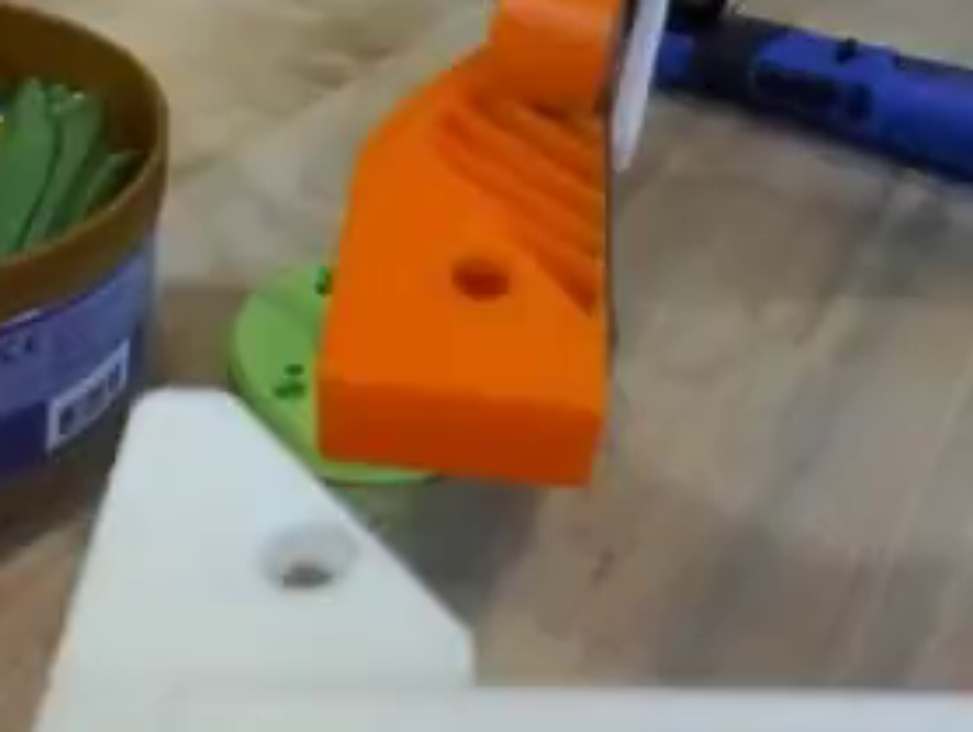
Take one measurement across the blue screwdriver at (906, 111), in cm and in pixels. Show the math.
Real size ≈ 4.3 cm
Edge pixels: (896, 155), (919, 60)
Apparent size = √((919 − 896)² + (155 − 60)²) = 98 px
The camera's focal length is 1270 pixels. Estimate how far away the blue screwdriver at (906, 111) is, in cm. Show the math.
Distance = focal length × real size / apparent size = 1270 × 4.3 / 98 = 55.7 cm
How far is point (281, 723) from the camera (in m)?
0.09
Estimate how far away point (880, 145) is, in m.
0.57
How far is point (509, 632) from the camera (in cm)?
34.2
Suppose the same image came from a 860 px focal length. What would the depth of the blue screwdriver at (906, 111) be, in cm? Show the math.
Distance = focal length × real size / apparent size = 860 × 4.3 / 98 = 37.7 cm
